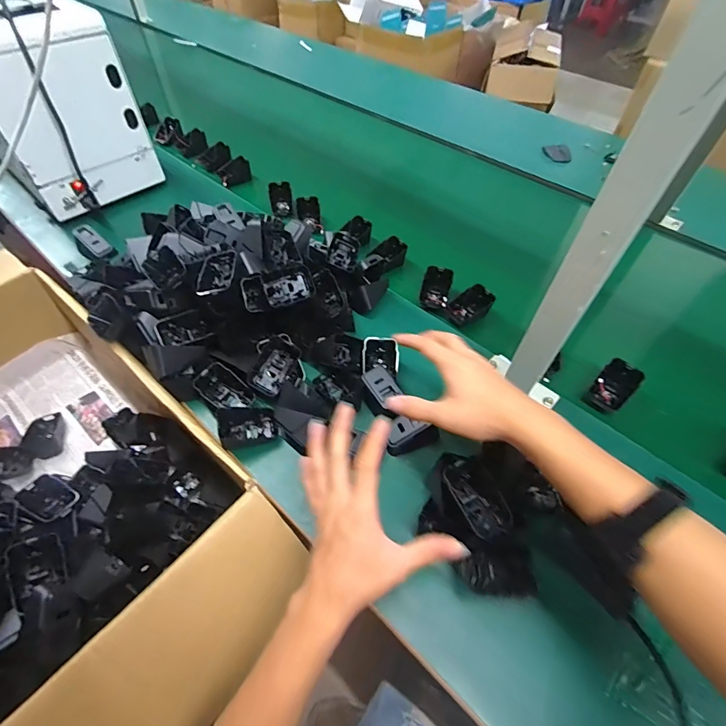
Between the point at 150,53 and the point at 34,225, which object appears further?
the point at 150,53

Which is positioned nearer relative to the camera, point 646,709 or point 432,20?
point 646,709

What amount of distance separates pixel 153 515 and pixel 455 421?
0.39m

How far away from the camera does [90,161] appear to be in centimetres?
72.3

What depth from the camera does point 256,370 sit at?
512 millimetres

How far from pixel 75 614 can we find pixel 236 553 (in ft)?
0.56

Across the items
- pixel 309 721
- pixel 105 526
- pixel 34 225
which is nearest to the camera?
pixel 105 526

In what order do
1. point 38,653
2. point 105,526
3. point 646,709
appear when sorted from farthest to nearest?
point 105,526, point 38,653, point 646,709

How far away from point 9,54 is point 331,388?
2.267 feet

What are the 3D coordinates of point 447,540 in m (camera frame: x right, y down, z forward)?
(0.070, 0.147, 0.327)

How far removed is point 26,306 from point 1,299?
0.115 feet

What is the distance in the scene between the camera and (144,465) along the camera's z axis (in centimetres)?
52.7

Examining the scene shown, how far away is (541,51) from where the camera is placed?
79.93 inches

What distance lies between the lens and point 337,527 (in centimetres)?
34.1

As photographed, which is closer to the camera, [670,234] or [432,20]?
[670,234]

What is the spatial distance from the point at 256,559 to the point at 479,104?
4.967ft

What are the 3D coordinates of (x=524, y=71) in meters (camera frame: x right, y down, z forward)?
(0.760, -1.376, 1.867)

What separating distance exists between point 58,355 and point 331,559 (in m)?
0.63

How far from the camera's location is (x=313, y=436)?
403mm

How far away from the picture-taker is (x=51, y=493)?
1.679 feet

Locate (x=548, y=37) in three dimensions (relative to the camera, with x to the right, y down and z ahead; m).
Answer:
(0.969, -1.696, 2.063)

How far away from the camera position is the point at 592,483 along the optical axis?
281 mm

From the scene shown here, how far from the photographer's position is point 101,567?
401 mm
